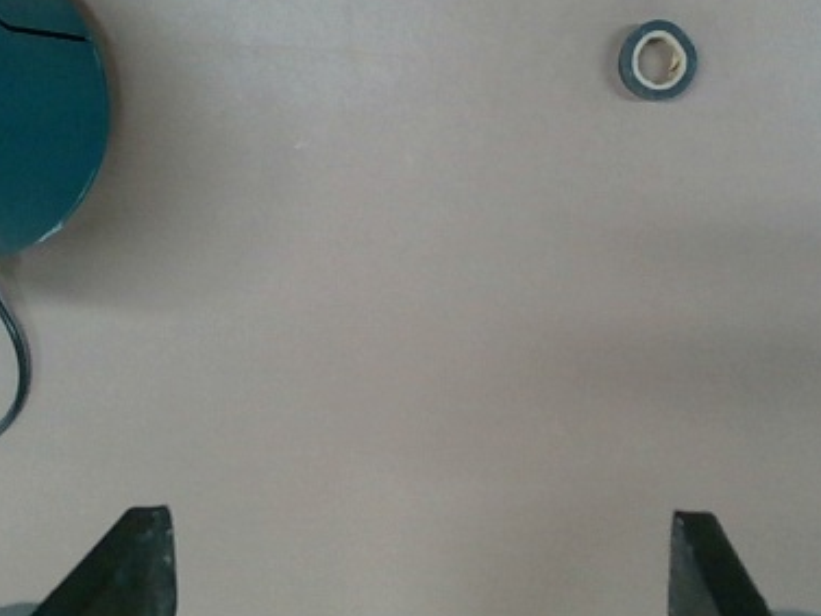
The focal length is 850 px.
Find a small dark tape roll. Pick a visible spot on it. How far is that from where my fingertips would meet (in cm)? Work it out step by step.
Where the fingertips would meet: pixel (422, 565), depth ≈ 16.4 cm
Small dark tape roll: pixel (654, 31), depth ≈ 58.8 cm
Ahead = object depth - fingertip depth = 58.8 - 16.4 = 42.4 cm
Right of the fingertips ≈ 13.5 cm
Down from the fingertips ≈ -21.2 cm
Straight-line distance = sqrt(ahead^2 + right^2 + down^2) = sqrt(42.4^2 + 13.5^2 + (-21.2)^2) = 49.3 cm
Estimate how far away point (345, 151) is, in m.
0.615
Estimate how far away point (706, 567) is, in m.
0.130
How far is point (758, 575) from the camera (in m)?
0.657
